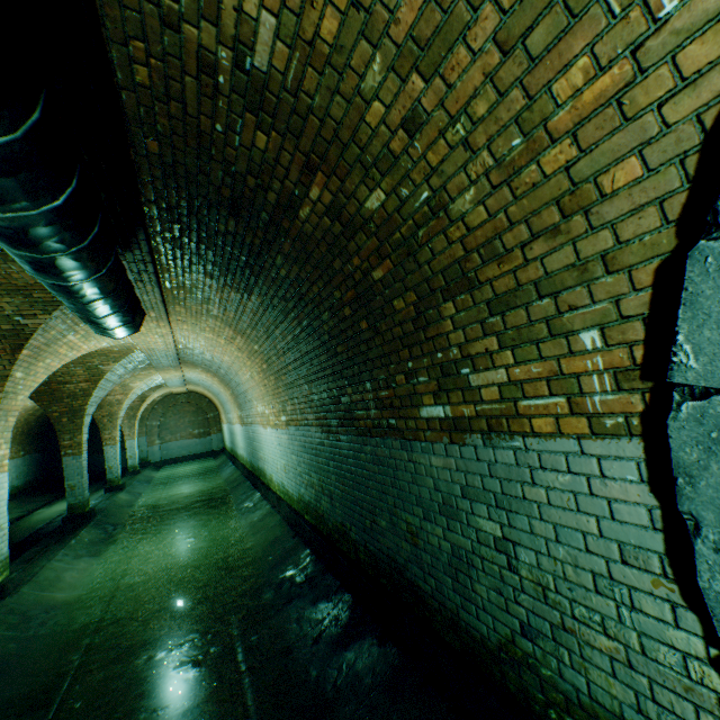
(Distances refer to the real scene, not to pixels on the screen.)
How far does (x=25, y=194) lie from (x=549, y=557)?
319 centimetres

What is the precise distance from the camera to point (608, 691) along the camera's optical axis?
1674 mm

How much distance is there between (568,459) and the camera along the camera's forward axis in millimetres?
1719

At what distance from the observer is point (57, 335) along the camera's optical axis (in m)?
6.09

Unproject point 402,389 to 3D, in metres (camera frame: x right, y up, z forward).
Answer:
(0.35, -0.25, 2.97)

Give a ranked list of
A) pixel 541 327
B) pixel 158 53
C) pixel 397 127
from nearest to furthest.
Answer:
pixel 541 327, pixel 397 127, pixel 158 53

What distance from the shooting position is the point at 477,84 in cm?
149

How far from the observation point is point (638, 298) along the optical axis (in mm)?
1348

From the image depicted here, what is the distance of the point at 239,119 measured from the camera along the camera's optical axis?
2342 millimetres

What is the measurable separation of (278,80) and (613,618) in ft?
10.4

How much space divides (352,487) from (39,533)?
12.0 meters

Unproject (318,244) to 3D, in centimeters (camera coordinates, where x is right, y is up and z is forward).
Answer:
(-35, 98, 306)

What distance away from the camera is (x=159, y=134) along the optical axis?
2.62 metres

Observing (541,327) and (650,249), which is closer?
(650,249)

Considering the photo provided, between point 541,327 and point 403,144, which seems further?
point 403,144

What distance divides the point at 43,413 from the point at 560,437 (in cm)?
2458

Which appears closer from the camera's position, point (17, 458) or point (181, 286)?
point (181, 286)

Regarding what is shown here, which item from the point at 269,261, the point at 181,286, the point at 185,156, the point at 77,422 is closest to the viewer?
the point at 185,156

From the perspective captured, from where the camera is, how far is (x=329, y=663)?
3451 millimetres

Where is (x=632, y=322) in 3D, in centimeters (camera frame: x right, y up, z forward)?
(105, 14, 138)

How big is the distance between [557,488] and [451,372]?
2.93ft

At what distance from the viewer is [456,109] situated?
1.61m

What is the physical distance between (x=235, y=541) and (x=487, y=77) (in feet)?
27.4
